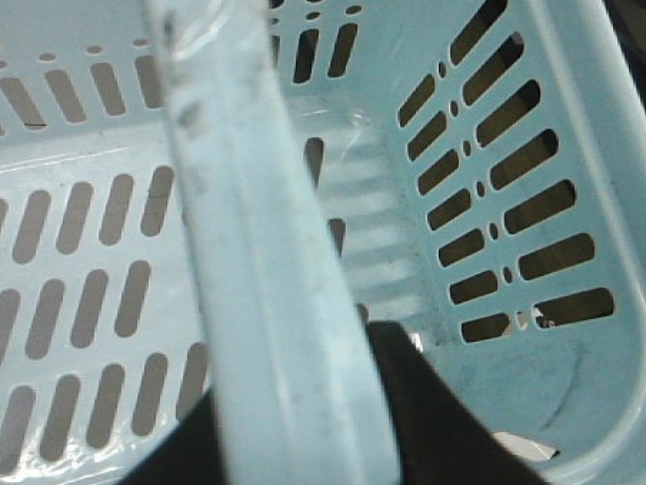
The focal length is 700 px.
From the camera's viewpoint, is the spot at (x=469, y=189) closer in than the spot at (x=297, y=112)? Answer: yes
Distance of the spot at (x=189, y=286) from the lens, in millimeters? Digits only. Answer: 346
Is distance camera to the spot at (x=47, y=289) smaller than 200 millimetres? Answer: no
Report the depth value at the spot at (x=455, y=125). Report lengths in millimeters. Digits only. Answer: 315
